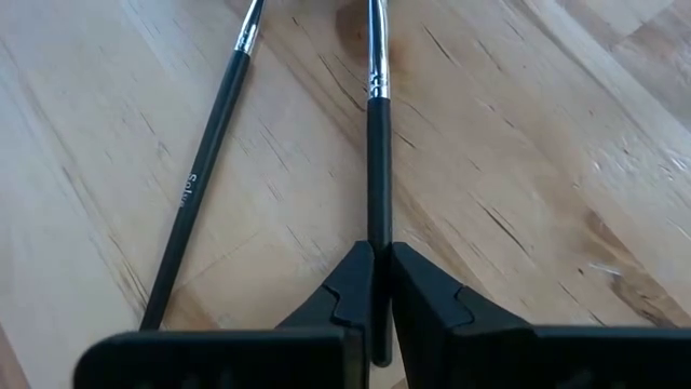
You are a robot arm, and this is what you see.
### Ranked by vertical place in the image, with rank 1 nearest the top edge, which of the silver ferrule seen at (251, 25) or the slim dark-handled brush seen at (231, 84) has the lower-numbered rank?
the silver ferrule

### If I slice the image with a vertical cut through the gripper, which piece, right or left, would contain the slim dark-handled brush seen at (231, 84)?
left

### Suppose a robot must pull the slim dark-handled brush seen at (231, 84), not push it, so it lines up with the image centre. Which side of the slim dark-handled brush seen at (231, 84) should the gripper hold, right or left?
right

### Cropping in from just one edge, from which edge, top or bottom, would the slim dark-handled brush seen at (231, 84) survive longer than the silver ferrule seen at (251, 25)?
top

